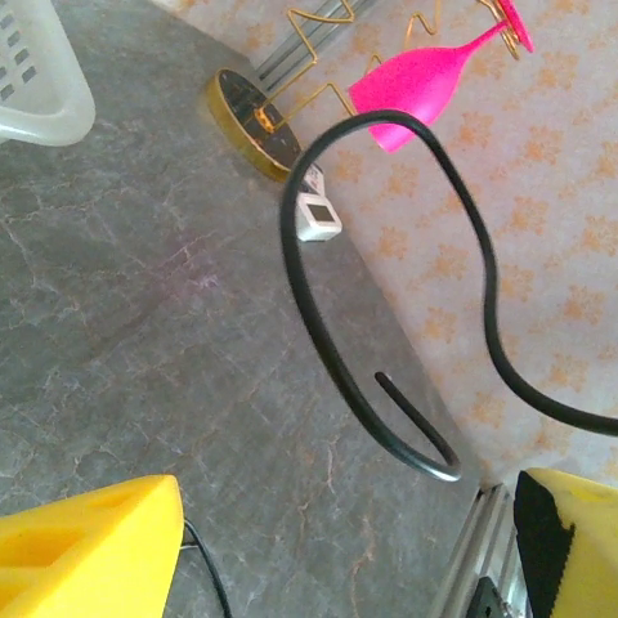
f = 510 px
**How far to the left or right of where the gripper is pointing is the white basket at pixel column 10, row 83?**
left: 15.6 centimetres

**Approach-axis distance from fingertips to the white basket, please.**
approx. 18.1 centimetres

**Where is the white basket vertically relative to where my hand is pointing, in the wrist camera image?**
up: 6.6 centimetres

